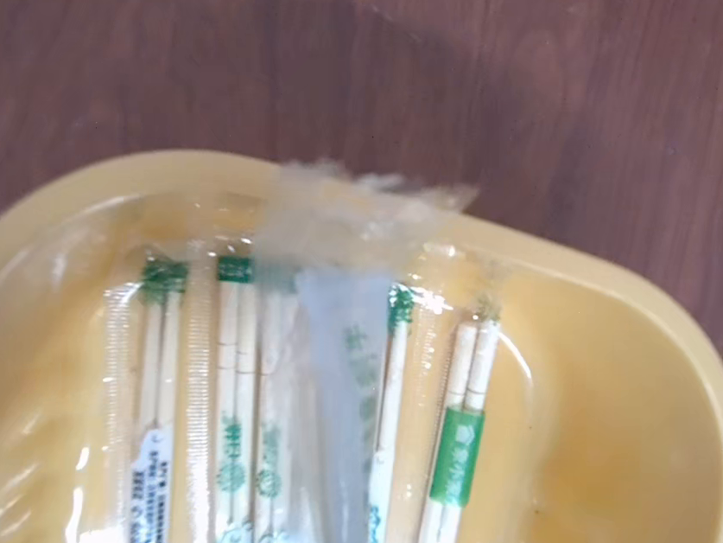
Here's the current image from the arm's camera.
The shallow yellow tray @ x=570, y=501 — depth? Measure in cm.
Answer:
16.8 cm
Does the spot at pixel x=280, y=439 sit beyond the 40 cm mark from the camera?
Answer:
No
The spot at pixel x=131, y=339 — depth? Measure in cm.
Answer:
15.7 cm
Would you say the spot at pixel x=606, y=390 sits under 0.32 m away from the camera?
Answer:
Yes
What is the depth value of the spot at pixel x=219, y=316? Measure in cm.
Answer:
15.9 cm
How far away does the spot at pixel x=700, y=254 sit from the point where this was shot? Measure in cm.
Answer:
18.3 cm
